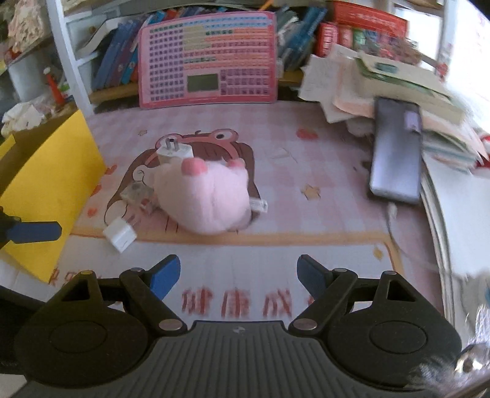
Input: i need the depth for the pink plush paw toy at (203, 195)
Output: around 19.0 cm
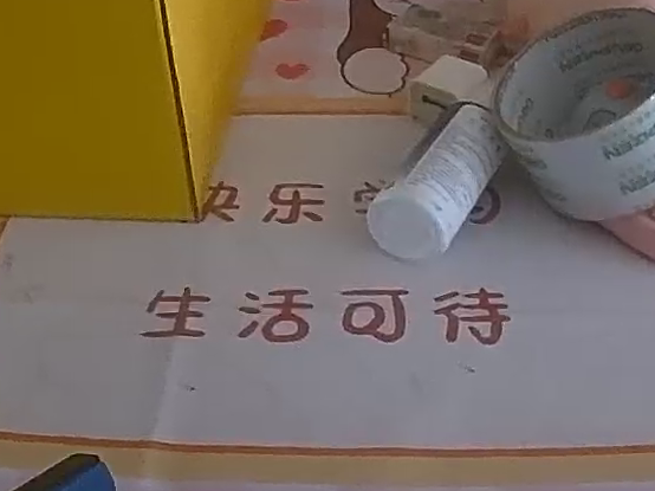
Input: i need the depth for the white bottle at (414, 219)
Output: around 32.9 cm
